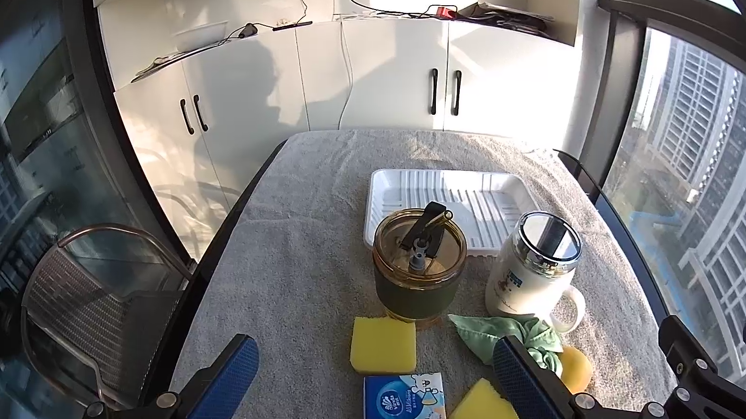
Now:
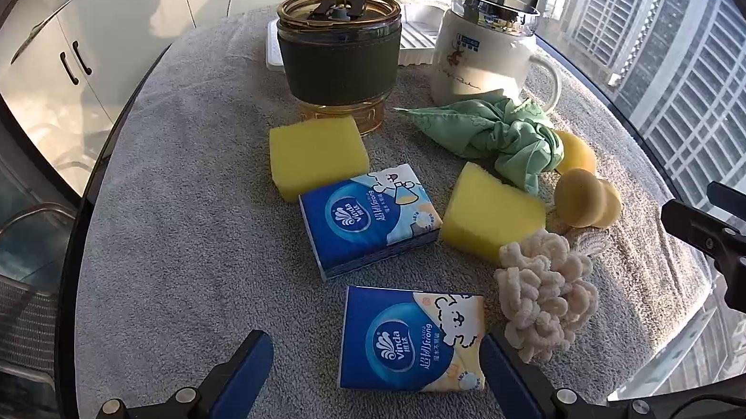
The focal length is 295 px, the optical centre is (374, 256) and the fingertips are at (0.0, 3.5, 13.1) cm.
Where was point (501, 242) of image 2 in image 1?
out of view
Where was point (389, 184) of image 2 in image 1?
[422, 388]
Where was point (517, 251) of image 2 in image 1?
out of view
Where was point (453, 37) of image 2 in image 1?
[505, 270]
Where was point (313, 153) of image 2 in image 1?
[380, 349]
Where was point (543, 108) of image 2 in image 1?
[562, 332]
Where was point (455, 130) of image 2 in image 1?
[485, 346]
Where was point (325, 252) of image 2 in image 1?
out of view
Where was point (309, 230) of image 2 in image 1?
[364, 403]
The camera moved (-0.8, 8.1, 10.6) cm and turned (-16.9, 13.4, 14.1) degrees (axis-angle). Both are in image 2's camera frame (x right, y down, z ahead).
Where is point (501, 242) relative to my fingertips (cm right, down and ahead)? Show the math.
Match in image 1: out of view, so can't triangulate
Depth by eye ≈ 16.3 cm
Right of the camera ≈ 7.5 cm
Down from the camera ≈ -0.8 cm
From the fingertips = (right, down, depth) - fingertips = (7.5, -0.8, 16.3) - (0.0, 3.5, 13.1) = (7.5, -4.3, 3.2) cm
Would the fingertips close on that exact spot? no
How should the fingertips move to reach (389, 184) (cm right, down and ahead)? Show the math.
Match in image 1: (422, 388)
Lens distortion: too large to triangulate
Depth by eye ≈ 17.6 cm
Right of the camera = (x - centre x) · depth / focal length = (389 - 374) · 17.6 / 295 = 0.9 cm
Down from the camera = (y - centre y) · depth / focal length = (184 - 256) · 17.6 / 295 = -4.3 cm
From the fingertips = (right, down, depth) - fingertips = (0.9, -4.3, 17.6) - (0.0, 3.5, 13.1) = (0.9, -7.8, 4.5) cm
Would the fingertips close on that exact spot? no
